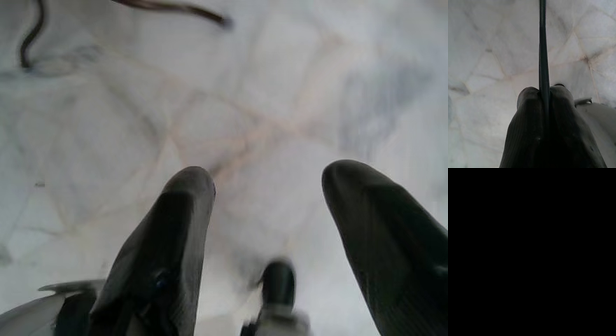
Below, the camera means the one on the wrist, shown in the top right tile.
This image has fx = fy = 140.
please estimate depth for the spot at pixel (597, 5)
621 mm.

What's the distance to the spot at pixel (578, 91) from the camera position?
About 633 mm.

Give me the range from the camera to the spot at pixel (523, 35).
Depth: 653 mm.

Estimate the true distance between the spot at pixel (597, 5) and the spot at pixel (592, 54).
I get 217 mm.

